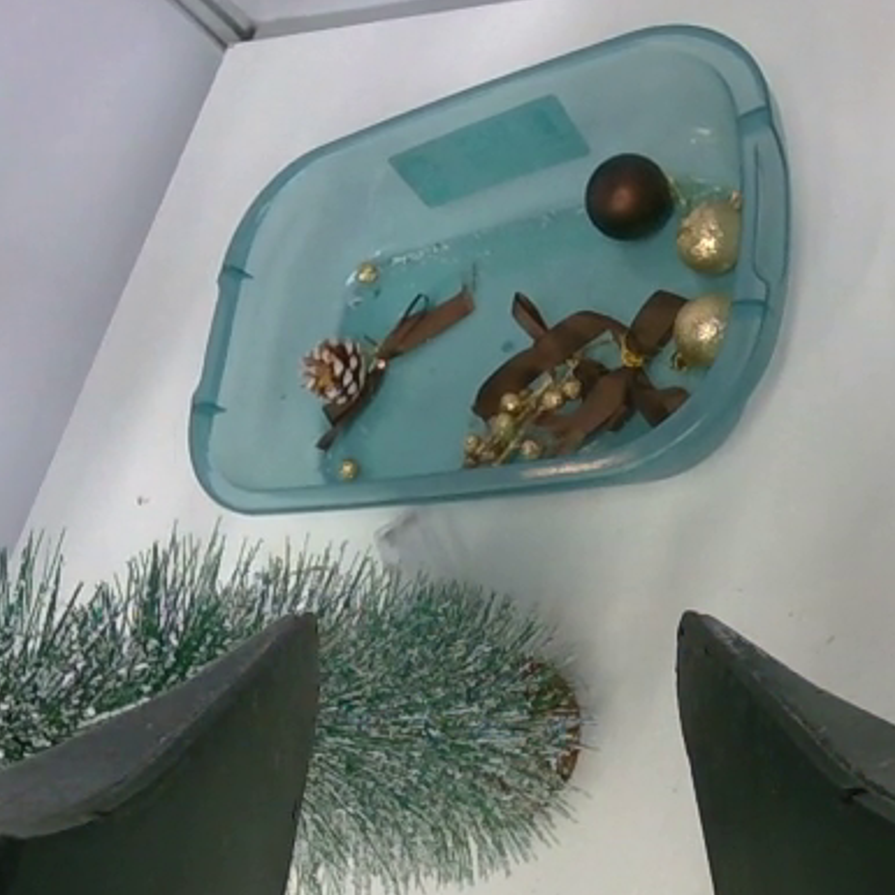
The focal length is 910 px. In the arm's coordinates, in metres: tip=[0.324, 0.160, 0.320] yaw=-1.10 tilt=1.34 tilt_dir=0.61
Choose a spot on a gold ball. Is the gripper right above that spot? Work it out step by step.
Gold ball: at (701, 325)
Where the gripper would land: (866, 808)
Error right in the image ≈ -0.034 m
Error up in the image ≈ 0.233 m
Image right, in the arm's axes = (cos(yaw), sin(yaw)) = (cos(-1.10), sin(-1.10)) = (0.454, -0.891)
Image up, in the arm's axes = (-sin(yaw), cos(yaw)) = (0.891, 0.454)
Move = error right × image right + error up × image up = -0.034 × (0.454, -0.891) + 0.233 × (0.891, 0.454) = (0.192, 0.136) m
Target = tip + move = (0.324, 0.160) + (0.192, 0.136) = (0.516, 0.296) m
Length of the move = √(0.192² + 0.136²) = 0.235 m
Lined up (within 0.02 m)? 0.235 ≥ 0.02, so no
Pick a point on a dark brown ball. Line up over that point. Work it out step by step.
Dark brown ball: at (627, 198)
Where the gripper would land: (866, 808)
Error right in the image ≈ -0.065 m
Error up in the image ≈ 0.325 m
Image right, in the arm's axes = (cos(yaw), sin(yaw)) = (cos(-1.10), sin(-1.10)) = (0.454, -0.891)
Image up, in the arm's axes = (-sin(yaw), cos(yaw)) = (0.891, 0.454)
Move = error right × image right + error up × image up = -0.065 × (0.454, -0.891) + 0.325 × (0.891, 0.454) = (0.260, 0.205) m
Target = tip + move = (0.324, 0.160) + (0.260, 0.205) = (0.584, 0.365) m
Length of the move = √(0.260² + 0.205²) = 0.331 m
Lined up before the move (within 0.02 m)? 0.331 ≥ 0.02, so no
